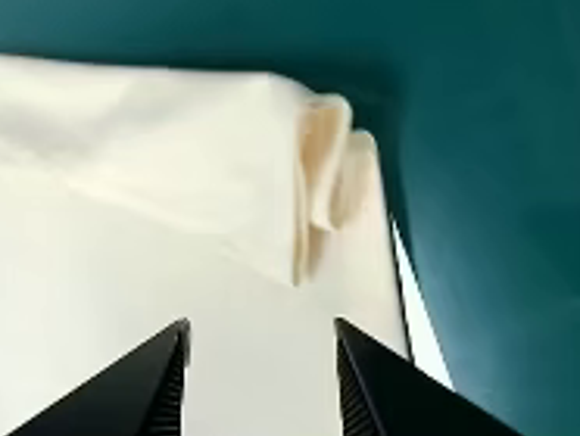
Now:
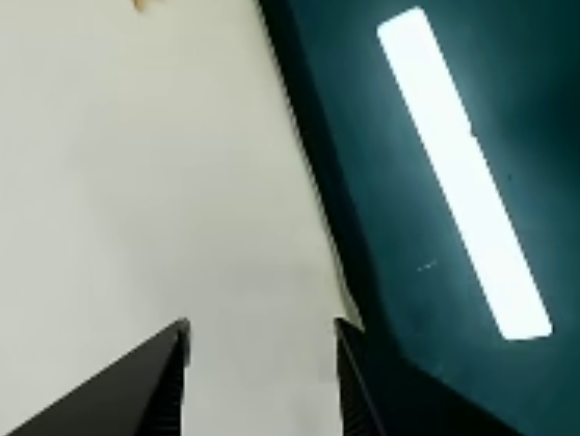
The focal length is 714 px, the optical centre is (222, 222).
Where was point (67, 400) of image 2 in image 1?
on the gripper
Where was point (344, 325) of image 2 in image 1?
on the gripper
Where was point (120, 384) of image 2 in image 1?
on the gripper
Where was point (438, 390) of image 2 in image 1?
on the gripper
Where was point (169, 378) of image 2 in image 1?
on the gripper
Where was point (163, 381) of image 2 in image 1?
on the gripper
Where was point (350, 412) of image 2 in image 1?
on the gripper
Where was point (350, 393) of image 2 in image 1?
on the gripper
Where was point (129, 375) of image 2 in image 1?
on the gripper
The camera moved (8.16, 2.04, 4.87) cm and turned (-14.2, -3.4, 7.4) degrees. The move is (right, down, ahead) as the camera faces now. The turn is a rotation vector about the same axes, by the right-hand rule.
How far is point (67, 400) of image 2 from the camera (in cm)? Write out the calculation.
In image 1: it moves with the camera, so can't triangulate
Depth by eye ≈ 14.6 cm
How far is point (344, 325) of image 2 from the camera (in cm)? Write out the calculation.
In image 1: it moves with the camera, so can't triangulate
Depth by eye ≈ 19.0 cm
